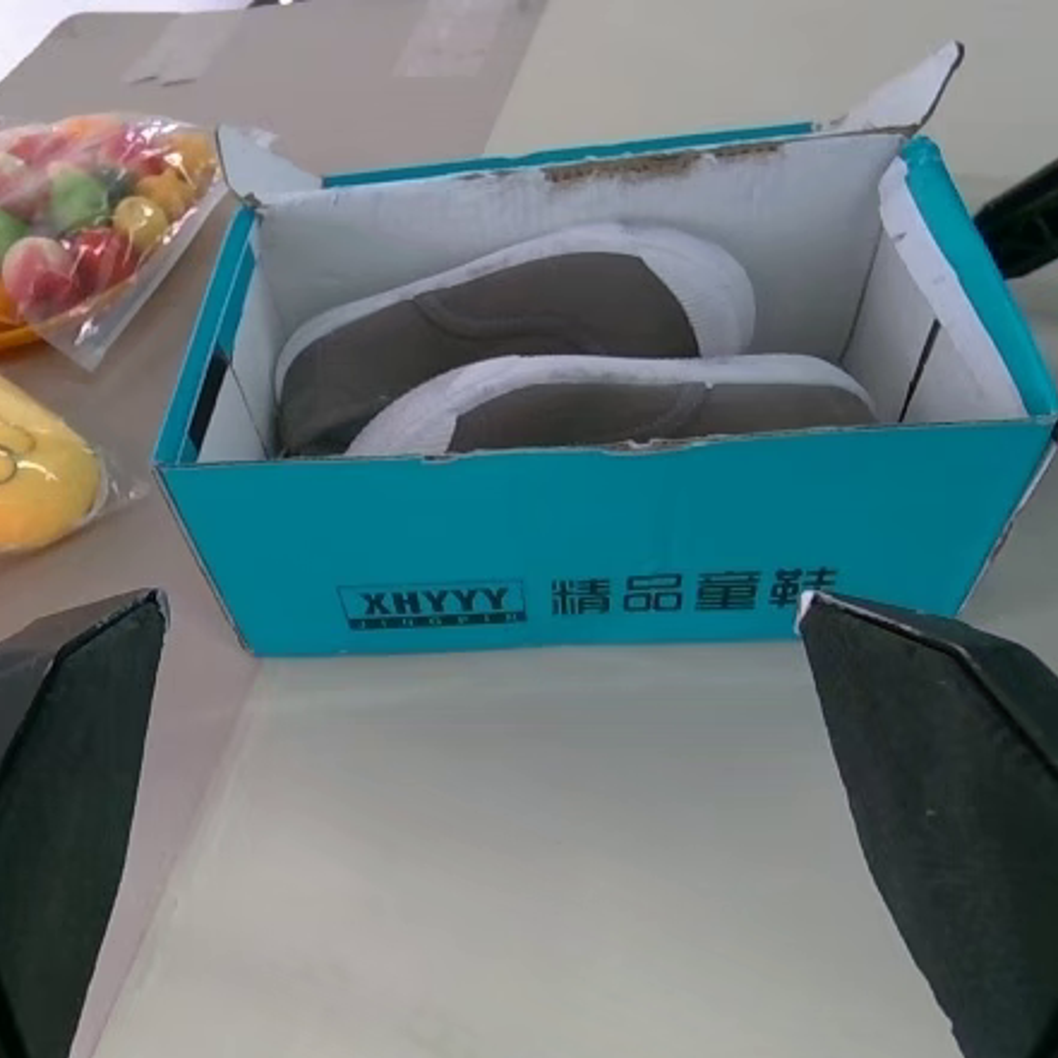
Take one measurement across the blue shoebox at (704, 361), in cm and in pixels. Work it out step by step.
Physical size ~ 21.4 cm
Edge pixels: (164, 428), (1024, 322)
Size in pixels = sqrt((1024 - 164)**2 + (428 - 322)**2) = 867 px
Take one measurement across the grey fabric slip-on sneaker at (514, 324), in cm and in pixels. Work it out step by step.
Physical size ~ 15.1 cm
Edge pixels: (276, 385), (741, 268)
Size in pixels = sqrt((741 - 276)**2 + (385 - 268)**2) = 479 px
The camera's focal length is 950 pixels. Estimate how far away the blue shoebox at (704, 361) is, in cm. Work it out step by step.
Depth = focal length * physical size / size in pixels = 950 * 21.4 / 867 = 23.4 cm
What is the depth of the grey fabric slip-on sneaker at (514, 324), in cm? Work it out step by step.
Depth = focal length * physical size / size in pixels = 950 * 15.1 / 479 = 29.9 cm
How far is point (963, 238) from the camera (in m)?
0.248
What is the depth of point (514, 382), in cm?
26.0
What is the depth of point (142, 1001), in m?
0.238
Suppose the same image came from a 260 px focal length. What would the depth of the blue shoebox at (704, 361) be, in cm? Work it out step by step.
Depth = focal length * physical size / size in pixels = 260 * 21.4 / 867 = 6.4 cm
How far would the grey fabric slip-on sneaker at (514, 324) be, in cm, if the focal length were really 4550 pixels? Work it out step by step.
Depth = focal length * physical size / size in pixels = 4550 * 15.1 / 479 = 143.4 cm
